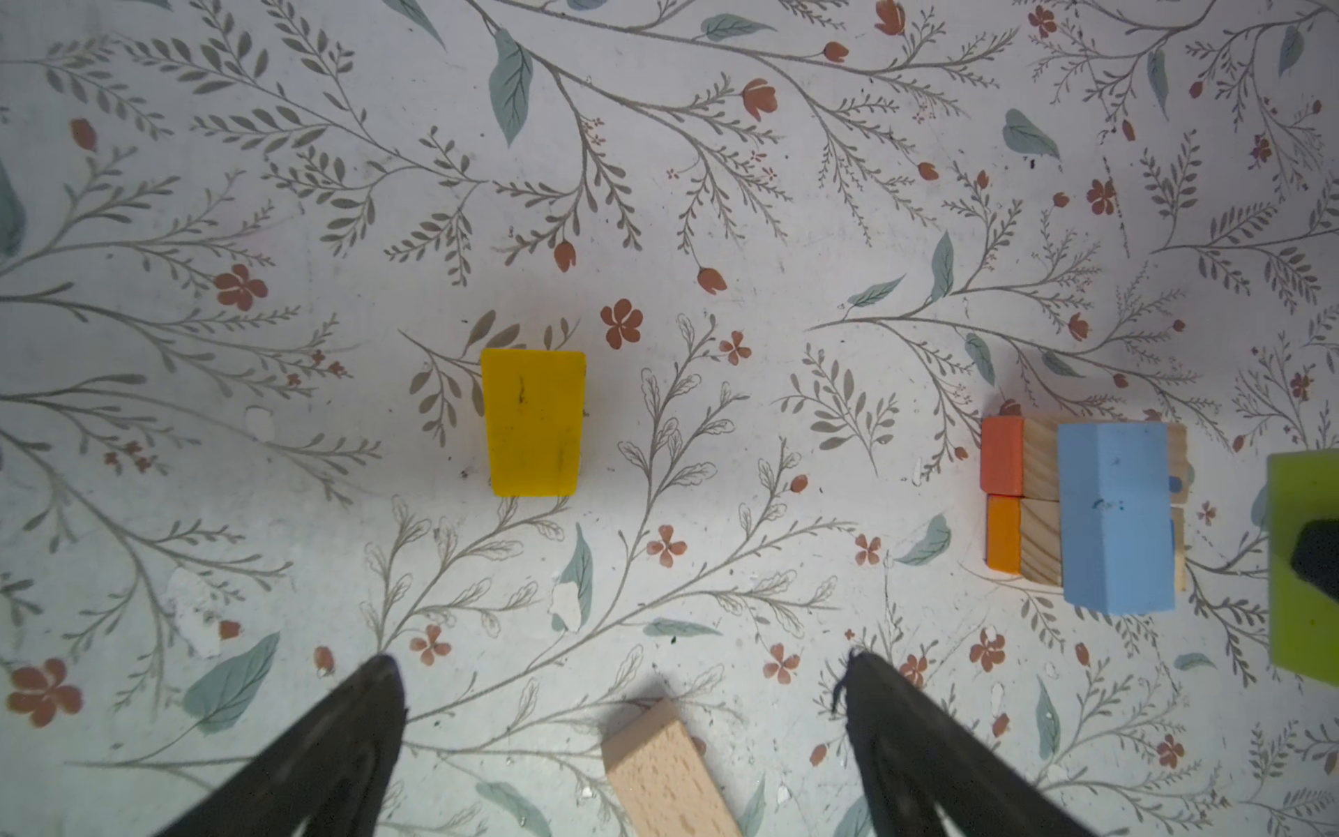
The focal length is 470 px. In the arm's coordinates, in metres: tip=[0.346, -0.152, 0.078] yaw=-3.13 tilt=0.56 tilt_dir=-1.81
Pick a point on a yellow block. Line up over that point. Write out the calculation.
Yellow block: pixel (532, 381)
Going straight down, the gripper lands at: (593, 581)
Error right in the image ≈ -0.021 m
Error up in the image ≈ 0.063 m
Image right, in the arm's axes = (cos(yaw), sin(yaw)) = (cos(-3.13), sin(-3.13)) = (-1.000, -0.012)
Image up, in the arm's axes = (-sin(yaw), cos(yaw)) = (0.012, -1.000)
Move = error right × image right + error up × image up = -0.021 × (-1.000, -0.012) + 0.063 × (0.012, -1.000) = (0.022, -0.063) m
Target = tip + move = (0.346, -0.152) + (0.022, -0.063) = (0.368, -0.215) m
Length of the move = √(0.022² + (-0.063)²) = 0.067 m
Lined up before moving (within 0.02 m)? 0.067 ≥ 0.02, so no
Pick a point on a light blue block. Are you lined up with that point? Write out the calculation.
Light blue block: pixel (1118, 556)
Going straight down, the gripper lands at: (593, 581)
Error right in the image ≈ 0.172 m
Error up in the image ≈ 0.011 m
Image right, in the arm's axes = (cos(yaw), sin(yaw)) = (cos(-3.13), sin(-3.13)) = (-1.000, -0.012)
Image up, in the arm's axes = (-sin(yaw), cos(yaw)) = (0.012, -1.000)
Move = error right × image right + error up × image up = 0.172 × (-1.000, -0.012) + 0.011 × (0.012, -1.000) = (-0.172, -0.013) m
Target = tip + move = (0.346, -0.152) + (-0.172, -0.013) = (0.174, -0.165) m
Length of the move = √((-0.172)² + (-0.013)²) = 0.172 m
Lined up (within 0.02 m)? 0.172 ≥ 0.02, so no
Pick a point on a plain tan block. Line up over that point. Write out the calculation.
Plain tan block: pixel (657, 774)
Going straight down, the gripper lands at: (593, 581)
Error right in the image ≈ 0.020 m
Error up in the image ≈ -0.056 m
Image right, in the arm's axes = (cos(yaw), sin(yaw)) = (cos(-3.13), sin(-3.13)) = (-1.000, -0.012)
Image up, in the arm's axes = (-sin(yaw), cos(yaw)) = (0.012, -1.000)
Move = error right × image right + error up × image up = 0.020 × (-1.000, -0.012) + (-0.056) × (0.012, -1.000) = (-0.021, 0.056) m
Target = tip + move = (0.346, -0.152) + (-0.021, 0.056) = (0.325, -0.096) m
Length of the move = √((-0.021)² + 0.056²) = 0.060 m
Lined up before moving (within 0.02 m)? 0.060 ≥ 0.02, so no
